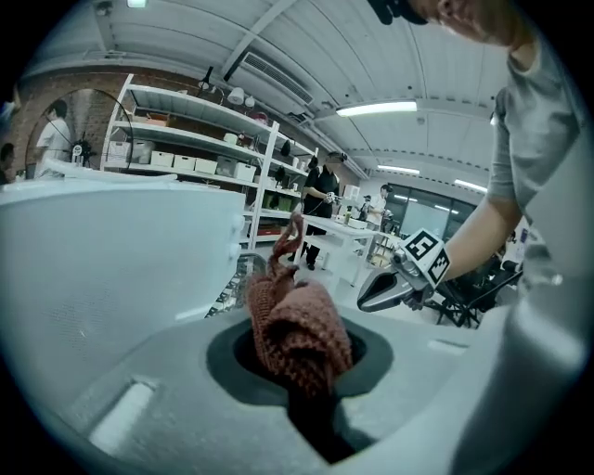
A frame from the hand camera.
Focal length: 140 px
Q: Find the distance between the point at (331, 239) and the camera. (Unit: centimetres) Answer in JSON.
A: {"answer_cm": 154.8}
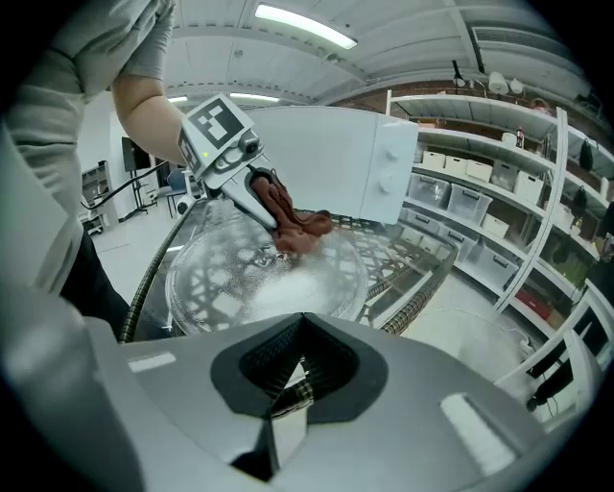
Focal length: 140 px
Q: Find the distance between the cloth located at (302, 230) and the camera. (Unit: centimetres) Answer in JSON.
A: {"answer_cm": 21.2}
